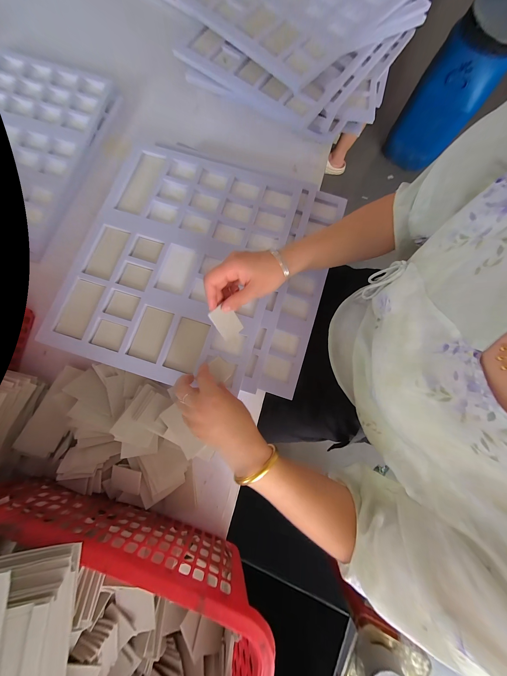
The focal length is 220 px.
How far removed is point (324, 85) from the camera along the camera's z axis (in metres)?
0.453

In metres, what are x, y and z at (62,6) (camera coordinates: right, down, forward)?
(-0.527, -0.915, 0.603)

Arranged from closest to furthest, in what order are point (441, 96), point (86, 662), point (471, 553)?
1. point (471, 553)
2. point (86, 662)
3. point (441, 96)

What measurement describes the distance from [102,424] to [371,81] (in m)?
0.938

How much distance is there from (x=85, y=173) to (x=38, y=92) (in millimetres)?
237

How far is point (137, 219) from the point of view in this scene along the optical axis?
0.407 m

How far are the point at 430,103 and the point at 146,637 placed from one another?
1952 mm

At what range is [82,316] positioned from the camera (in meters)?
0.374

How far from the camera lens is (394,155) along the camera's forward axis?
1.334 meters

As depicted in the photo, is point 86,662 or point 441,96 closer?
point 86,662

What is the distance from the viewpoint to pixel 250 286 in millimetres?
291

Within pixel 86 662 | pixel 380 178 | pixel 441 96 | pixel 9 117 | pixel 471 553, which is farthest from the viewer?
pixel 380 178

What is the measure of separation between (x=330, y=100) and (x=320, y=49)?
0.082 m

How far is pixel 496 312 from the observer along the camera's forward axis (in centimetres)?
16.5

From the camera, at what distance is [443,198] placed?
24.2cm

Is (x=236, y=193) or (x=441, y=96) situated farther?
(x=441, y=96)

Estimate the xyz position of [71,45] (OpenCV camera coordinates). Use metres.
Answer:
(-0.543, -0.874, 0.653)

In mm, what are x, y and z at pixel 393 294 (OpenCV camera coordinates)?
(167, -52, 261)

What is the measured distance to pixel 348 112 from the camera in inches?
19.37

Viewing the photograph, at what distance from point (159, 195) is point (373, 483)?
0.627m

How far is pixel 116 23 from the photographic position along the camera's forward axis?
2.068 feet

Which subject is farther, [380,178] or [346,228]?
[380,178]

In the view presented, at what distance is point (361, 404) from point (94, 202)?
0.682 m
